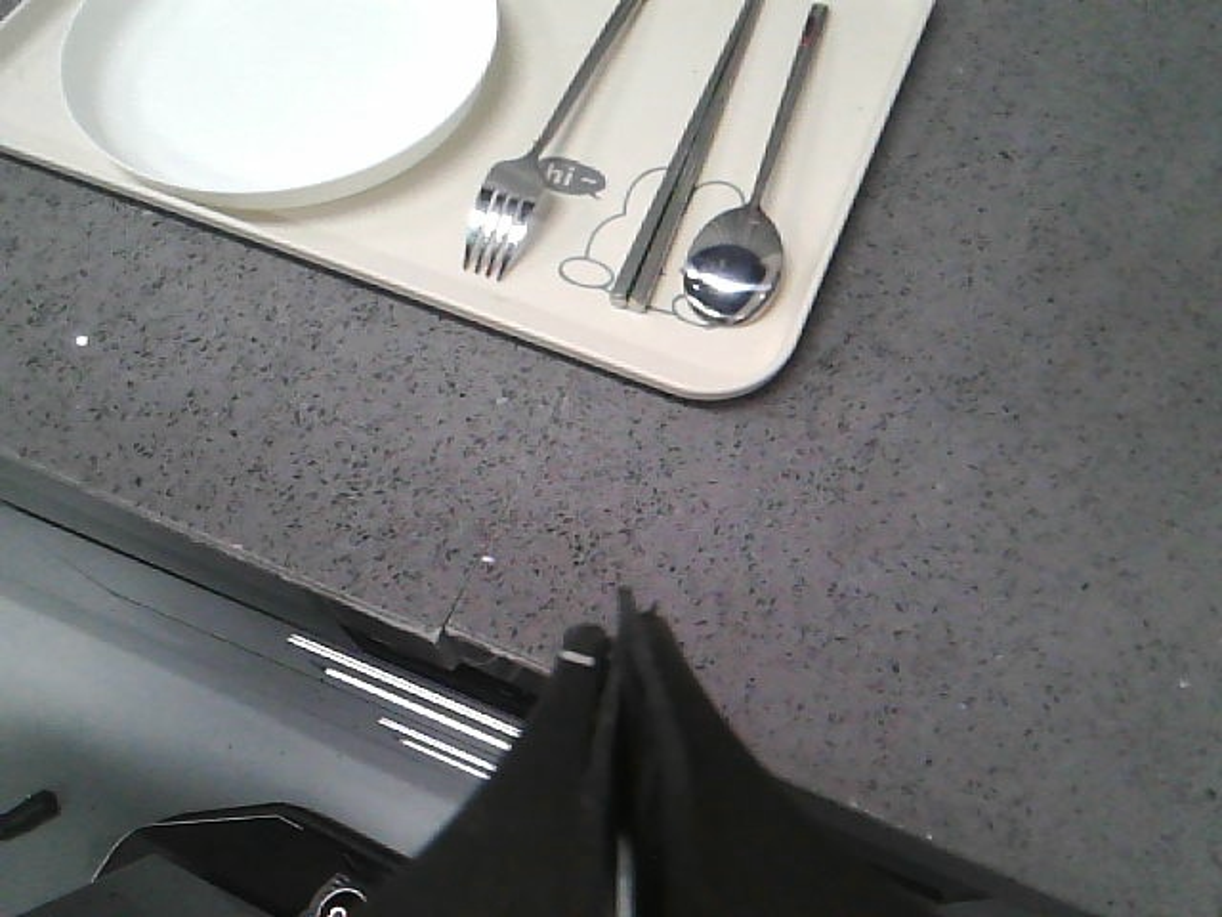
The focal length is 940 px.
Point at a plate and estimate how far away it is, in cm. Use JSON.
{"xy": [235, 104], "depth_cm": 40.7}
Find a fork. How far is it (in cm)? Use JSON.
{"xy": [499, 220], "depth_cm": 36.9}
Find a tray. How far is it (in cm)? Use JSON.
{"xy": [392, 237], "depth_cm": 37.5}
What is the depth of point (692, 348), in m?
0.349
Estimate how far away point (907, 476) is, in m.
0.326
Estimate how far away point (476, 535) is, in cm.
31.7
